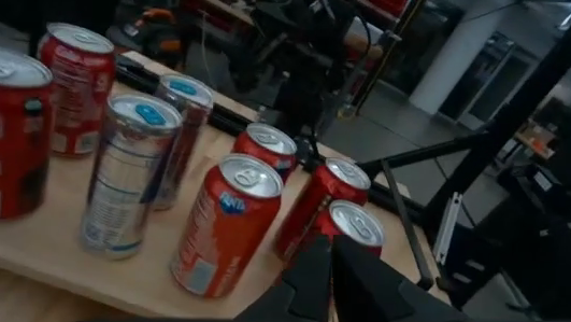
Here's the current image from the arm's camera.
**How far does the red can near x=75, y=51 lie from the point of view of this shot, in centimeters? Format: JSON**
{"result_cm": 31.8}

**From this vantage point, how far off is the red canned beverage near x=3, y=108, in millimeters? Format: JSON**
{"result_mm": 229}

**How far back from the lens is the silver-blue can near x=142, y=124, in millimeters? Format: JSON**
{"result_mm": 242}

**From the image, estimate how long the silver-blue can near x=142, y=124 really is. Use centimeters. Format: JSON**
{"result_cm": 14.1}

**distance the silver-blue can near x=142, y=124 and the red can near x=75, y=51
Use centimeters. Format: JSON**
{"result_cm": 14.9}

